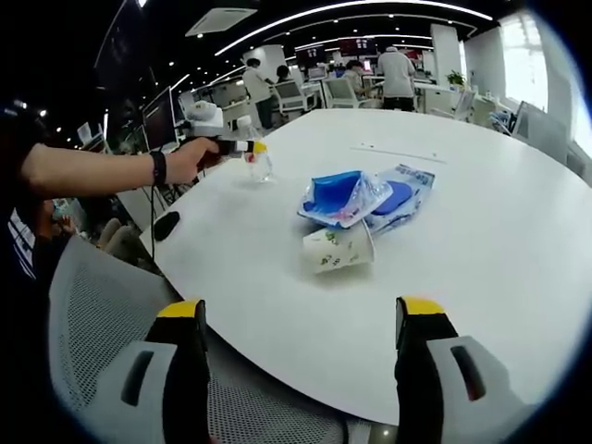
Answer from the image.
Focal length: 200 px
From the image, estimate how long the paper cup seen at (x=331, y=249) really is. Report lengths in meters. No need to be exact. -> 0.08 meters
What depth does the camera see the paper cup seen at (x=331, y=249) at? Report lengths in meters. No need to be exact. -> 0.23 meters
